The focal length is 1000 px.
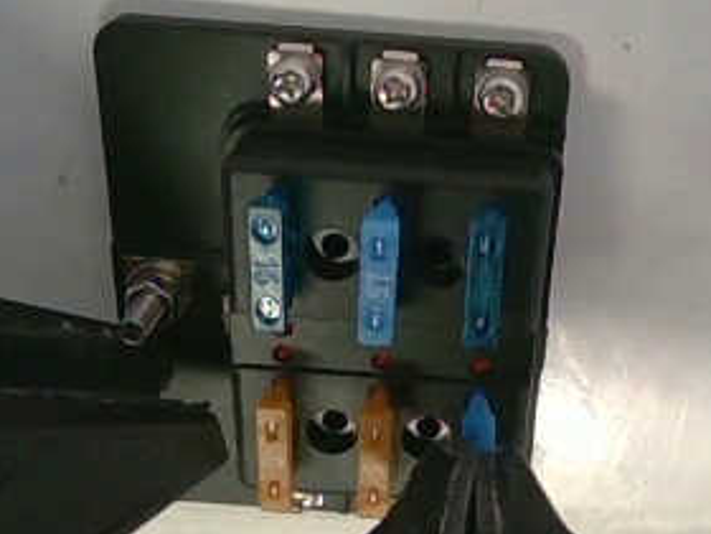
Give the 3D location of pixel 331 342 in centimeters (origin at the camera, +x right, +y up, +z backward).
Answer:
(-0.4, -1.2, -16.0)

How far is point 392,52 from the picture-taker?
0.478 feet

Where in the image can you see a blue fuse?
[478, 420]

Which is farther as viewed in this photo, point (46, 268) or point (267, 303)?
point (46, 268)

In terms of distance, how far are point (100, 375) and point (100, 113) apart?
0.129 ft

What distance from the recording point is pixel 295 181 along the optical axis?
0.146 m

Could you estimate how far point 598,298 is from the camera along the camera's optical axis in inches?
6.40

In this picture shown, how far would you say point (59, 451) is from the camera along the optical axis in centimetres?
13.2

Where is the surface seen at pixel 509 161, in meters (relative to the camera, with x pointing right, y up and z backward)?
(0.022, 0.015, -0.143)

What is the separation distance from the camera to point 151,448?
14.7 centimetres

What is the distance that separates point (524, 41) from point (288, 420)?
0.231 ft

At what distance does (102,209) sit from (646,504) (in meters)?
0.108

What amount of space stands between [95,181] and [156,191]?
0.48 inches

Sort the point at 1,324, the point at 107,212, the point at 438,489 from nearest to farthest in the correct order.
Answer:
the point at 438,489, the point at 1,324, the point at 107,212

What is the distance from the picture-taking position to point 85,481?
5.44 inches

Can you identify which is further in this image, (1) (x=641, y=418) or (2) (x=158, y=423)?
(1) (x=641, y=418)

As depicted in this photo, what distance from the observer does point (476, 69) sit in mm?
146

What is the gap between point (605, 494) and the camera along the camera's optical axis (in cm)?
17.8
